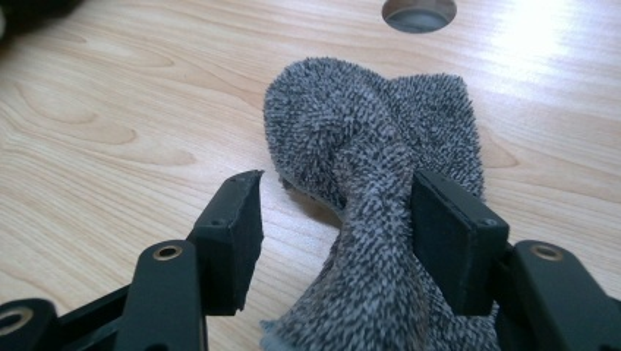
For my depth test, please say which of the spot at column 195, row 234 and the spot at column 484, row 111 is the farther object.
The spot at column 484, row 111.
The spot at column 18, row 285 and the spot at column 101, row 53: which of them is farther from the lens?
The spot at column 101, row 53.
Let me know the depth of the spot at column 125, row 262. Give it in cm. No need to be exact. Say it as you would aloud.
Sixteen centimetres.
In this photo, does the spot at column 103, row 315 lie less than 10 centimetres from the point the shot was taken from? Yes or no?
Yes.
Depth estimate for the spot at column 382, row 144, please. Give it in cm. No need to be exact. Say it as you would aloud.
Eleven centimetres.
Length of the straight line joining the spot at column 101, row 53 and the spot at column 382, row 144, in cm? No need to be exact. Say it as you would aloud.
Twenty-six centimetres.
